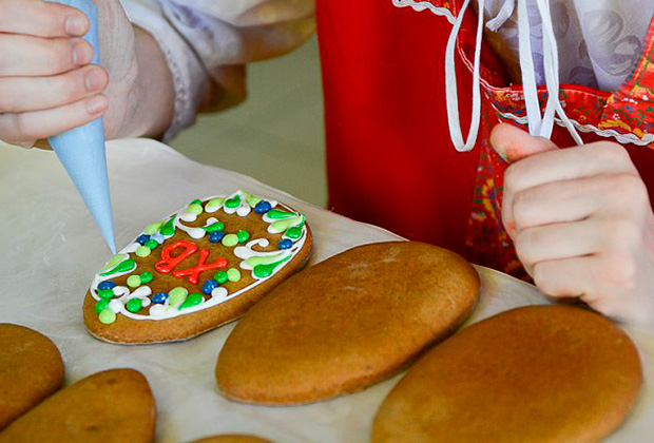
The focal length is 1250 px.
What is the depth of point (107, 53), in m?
0.69
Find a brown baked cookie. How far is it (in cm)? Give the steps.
Position in the image: (347, 324)
Opposite edges: (218, 379), (474, 269)
Apparent span = √((474 - 218)² + (379 - 269)²) = 279 px
Physical span ≈ 12.0 cm
Distance = focal length · physical span / apparent span = 1250 · 12.0 / 279 = 53.8 cm
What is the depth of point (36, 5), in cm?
58.2
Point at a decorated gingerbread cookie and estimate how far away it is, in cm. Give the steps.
Position in the image: (197, 269)
Opposite edges: (85, 322), (303, 218)
Apparent span = √((303 - 85)² + (322 - 218)²) = 242 px
Physical span ≈ 11.4 cm
Distance = focal length · physical span / apparent span = 1250 · 11.4 / 242 = 58.9 cm
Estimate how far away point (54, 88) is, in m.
0.60
